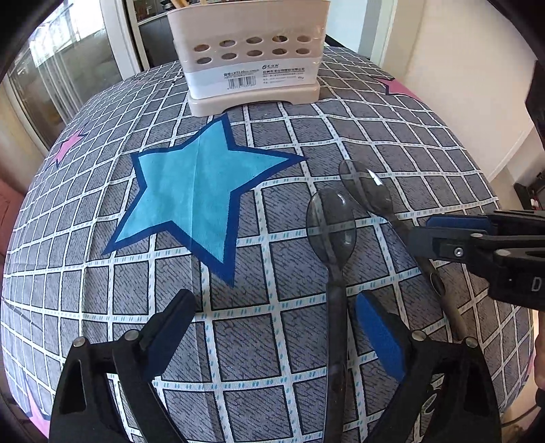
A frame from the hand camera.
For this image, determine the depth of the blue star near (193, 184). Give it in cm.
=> 15.4
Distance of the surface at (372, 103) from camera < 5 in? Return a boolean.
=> false
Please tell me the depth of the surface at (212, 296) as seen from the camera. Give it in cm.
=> 11.6
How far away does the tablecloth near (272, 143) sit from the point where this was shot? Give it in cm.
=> 17.5
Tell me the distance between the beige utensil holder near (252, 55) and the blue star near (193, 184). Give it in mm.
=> 139
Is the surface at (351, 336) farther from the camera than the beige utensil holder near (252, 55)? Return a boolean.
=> false
